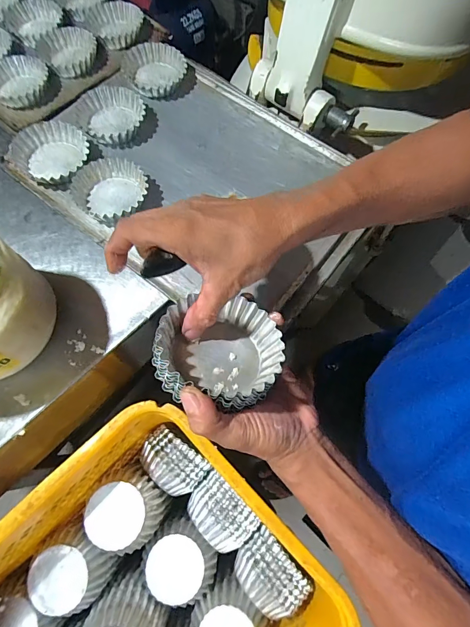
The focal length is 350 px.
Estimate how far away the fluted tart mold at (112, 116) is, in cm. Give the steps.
Edge pixels: (79, 109), (146, 109)
Actual size ≈ 10.1 cm
Apparent size = 146 - 79 = 67 px
Distance from the camera = focal length · actual size / apparent size = 350 · 10.1 / 67 = 52.8 cm
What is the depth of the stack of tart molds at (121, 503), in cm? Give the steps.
Edge pixels: (153, 482), (92, 544)
Actual size ≈ 11.6 cm
Apparent size = √((153 - 92)² + (544 - 482)²) = 87 px
Distance from the camera = focal length · actual size / apparent size = 350 · 11.6 / 87 = 46.7 cm
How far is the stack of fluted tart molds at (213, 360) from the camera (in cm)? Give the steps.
Edge pixels: (151, 352), (284, 352)
Actual size ≈ 11.2 cm
Apparent size = 284 - 151 = 133 px
Distance from the camera = focal length · actual size / apparent size = 350 · 11.2 / 133 = 29.5 cm
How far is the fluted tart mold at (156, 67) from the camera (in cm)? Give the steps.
Edge pixels: (124, 68), (188, 68)
Actual size ≈ 10.3 cm
Apparent size = 188 - 124 = 64 px
Distance from the camera = focal length · actual size / apparent size = 350 · 10.3 / 64 = 56.3 cm
